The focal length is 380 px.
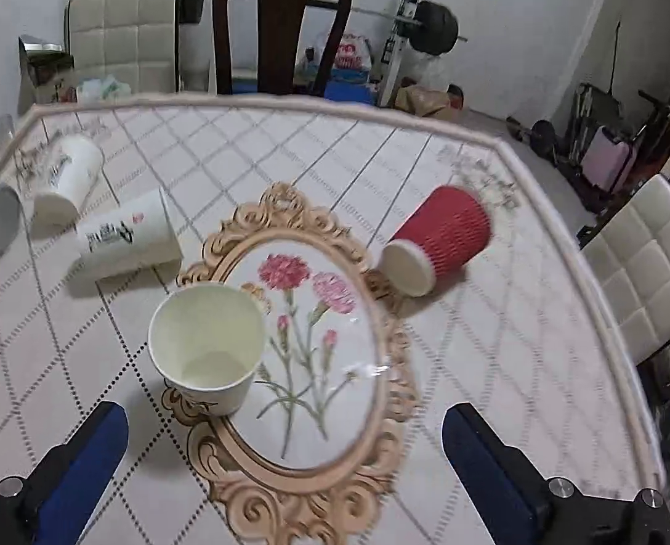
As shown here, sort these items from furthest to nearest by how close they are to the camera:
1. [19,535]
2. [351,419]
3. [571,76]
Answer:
1. [571,76]
2. [351,419]
3. [19,535]

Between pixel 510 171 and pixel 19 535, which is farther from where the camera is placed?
pixel 510 171

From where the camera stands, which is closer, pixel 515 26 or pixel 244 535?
pixel 244 535

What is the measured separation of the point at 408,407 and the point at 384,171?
1.099 ft

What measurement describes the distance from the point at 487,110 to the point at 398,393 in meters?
2.916

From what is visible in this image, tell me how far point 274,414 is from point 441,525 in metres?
0.168

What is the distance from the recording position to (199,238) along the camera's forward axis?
1.218ft

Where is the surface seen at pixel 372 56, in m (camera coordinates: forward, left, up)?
(2.145, -0.281, 1.380)

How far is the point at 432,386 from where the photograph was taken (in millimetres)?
328

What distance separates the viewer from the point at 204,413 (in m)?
0.264

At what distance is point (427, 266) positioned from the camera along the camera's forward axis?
0.344 meters

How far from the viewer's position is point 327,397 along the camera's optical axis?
0.299 metres

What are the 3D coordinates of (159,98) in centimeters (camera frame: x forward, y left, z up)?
(53.5, 28.1, 29.6)

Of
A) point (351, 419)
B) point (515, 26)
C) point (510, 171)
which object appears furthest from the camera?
point (515, 26)

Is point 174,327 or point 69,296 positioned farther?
point 69,296

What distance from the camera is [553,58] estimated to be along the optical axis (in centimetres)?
223.7

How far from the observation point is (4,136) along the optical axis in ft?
1.354

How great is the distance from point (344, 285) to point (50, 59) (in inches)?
40.57

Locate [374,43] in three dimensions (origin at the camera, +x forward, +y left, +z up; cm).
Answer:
(208.9, -29.5, 144.9)

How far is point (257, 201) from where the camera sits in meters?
0.423

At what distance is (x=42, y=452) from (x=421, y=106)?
2.203m

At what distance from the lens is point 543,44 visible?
7.030 ft

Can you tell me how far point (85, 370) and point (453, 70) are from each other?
2.766 meters
